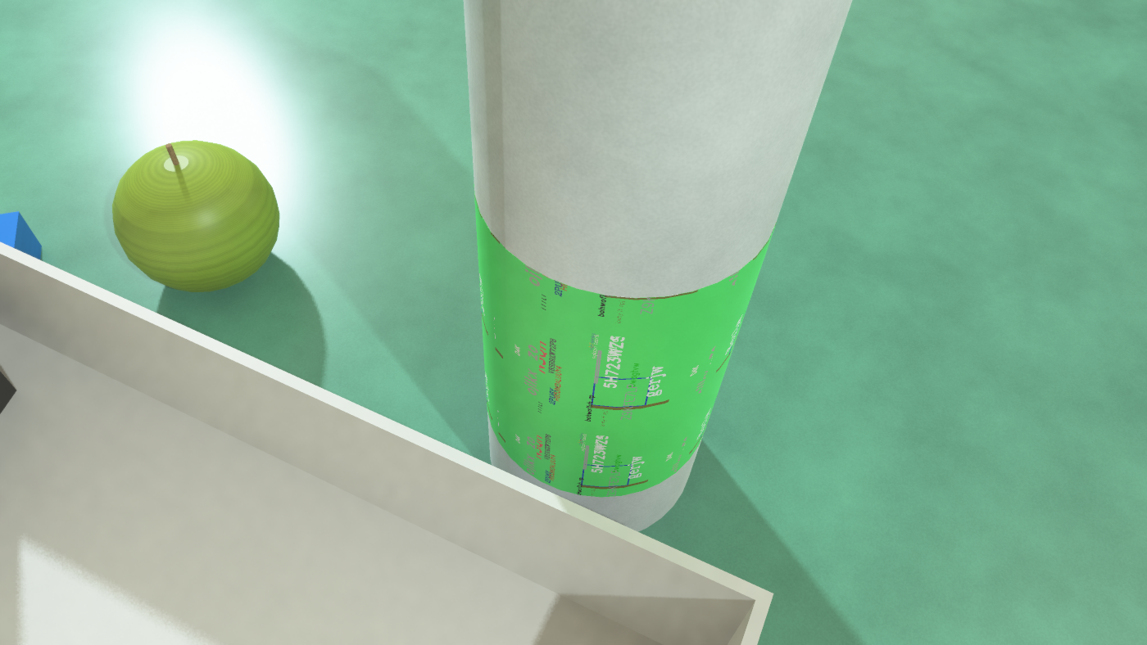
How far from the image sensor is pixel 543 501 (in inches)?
10.49

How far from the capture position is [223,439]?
0.354m

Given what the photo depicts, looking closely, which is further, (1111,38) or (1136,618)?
(1111,38)

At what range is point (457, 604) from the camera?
1.039ft

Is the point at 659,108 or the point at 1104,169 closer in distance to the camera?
the point at 659,108

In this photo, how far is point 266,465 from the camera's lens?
348 millimetres

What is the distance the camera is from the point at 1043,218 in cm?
46.7

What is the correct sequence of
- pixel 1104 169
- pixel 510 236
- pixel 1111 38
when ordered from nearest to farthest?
1. pixel 510 236
2. pixel 1104 169
3. pixel 1111 38

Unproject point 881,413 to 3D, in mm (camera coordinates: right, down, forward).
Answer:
(141, 42, 382)

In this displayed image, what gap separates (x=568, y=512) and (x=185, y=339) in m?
0.150

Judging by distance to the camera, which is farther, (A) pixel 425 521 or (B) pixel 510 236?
(A) pixel 425 521

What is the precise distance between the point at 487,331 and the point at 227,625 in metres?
0.151

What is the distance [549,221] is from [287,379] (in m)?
0.135

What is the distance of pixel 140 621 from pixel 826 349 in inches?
12.26

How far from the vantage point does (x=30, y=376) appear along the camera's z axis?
0.368 m

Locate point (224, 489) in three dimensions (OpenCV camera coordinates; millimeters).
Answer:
(-142, 68, 340)

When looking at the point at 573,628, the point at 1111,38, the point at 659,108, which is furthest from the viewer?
the point at 1111,38

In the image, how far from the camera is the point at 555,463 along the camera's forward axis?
29.3cm

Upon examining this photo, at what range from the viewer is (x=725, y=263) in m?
0.215

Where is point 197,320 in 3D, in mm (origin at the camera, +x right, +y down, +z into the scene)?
(-177, -1, 395)

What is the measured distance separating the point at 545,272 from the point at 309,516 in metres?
0.178

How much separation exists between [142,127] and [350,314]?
0.621 ft

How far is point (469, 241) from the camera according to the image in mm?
435
